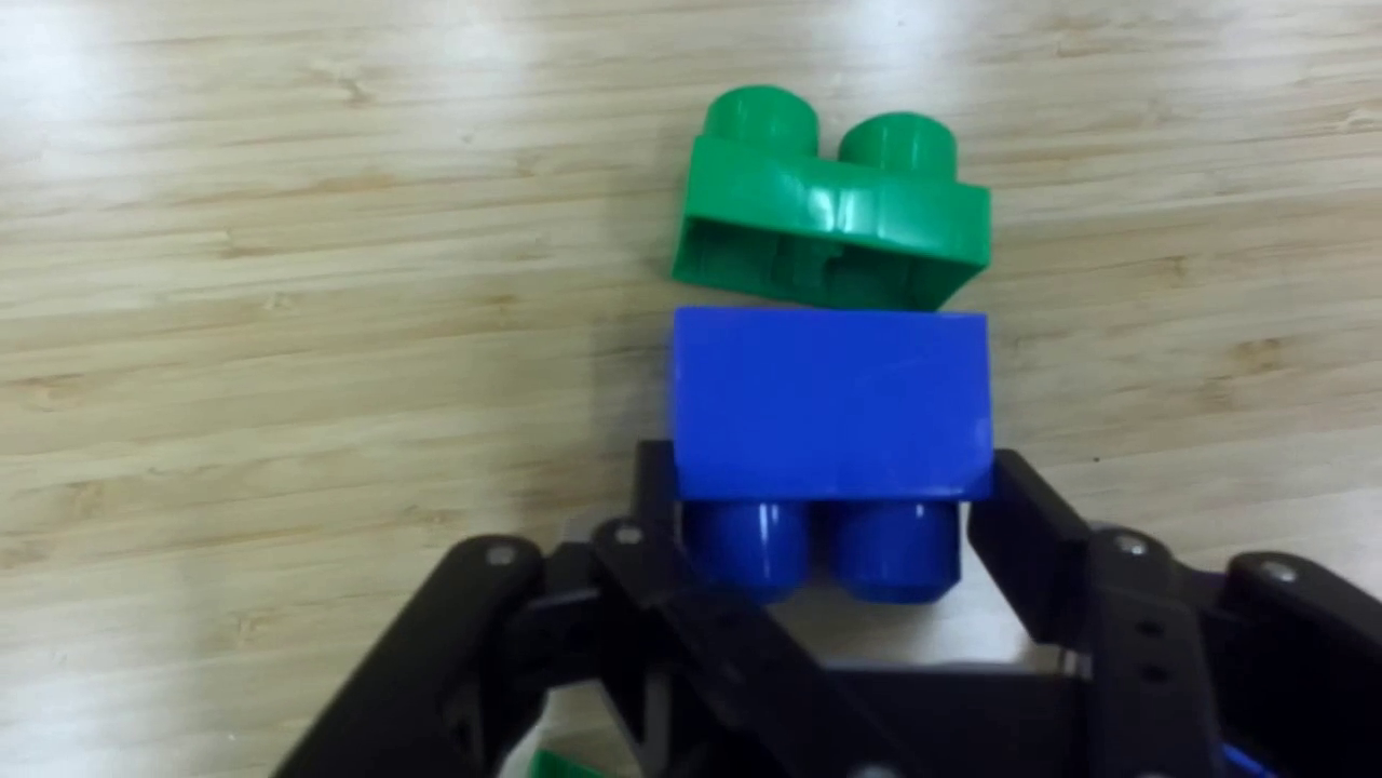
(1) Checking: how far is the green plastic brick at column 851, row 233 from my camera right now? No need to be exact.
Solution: I'd estimate 6 in.
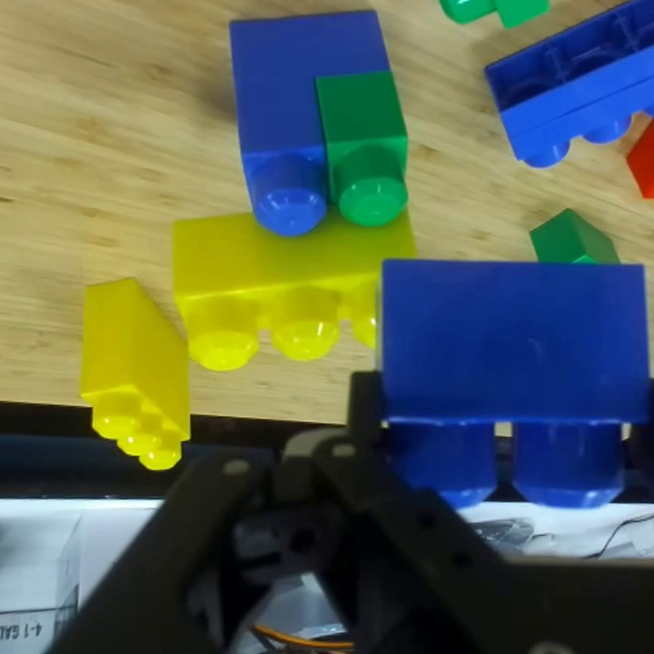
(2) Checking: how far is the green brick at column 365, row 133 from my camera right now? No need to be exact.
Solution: I'd estimate 10 in.
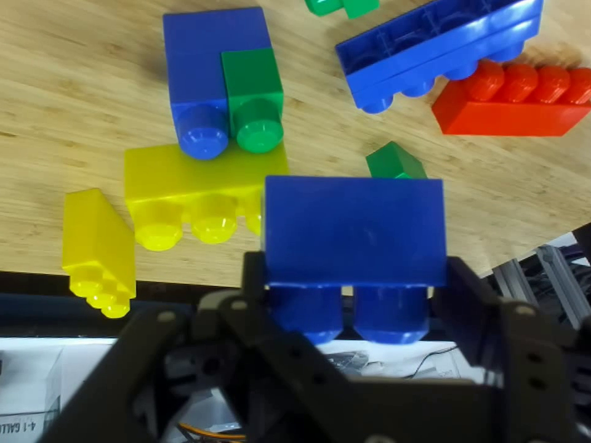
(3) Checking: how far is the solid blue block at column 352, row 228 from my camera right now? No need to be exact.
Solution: I'd estimate 6 in.
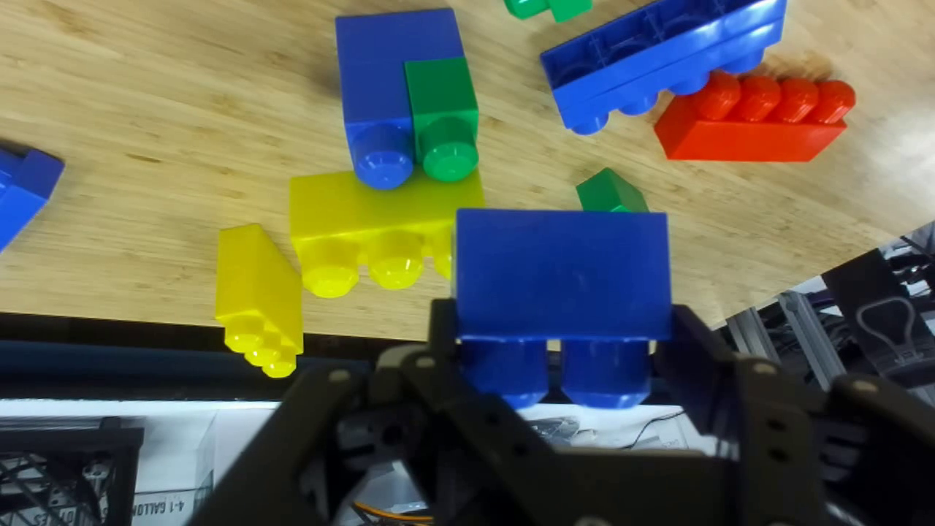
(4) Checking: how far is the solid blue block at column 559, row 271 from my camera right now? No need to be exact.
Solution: I'd estimate 6 in.
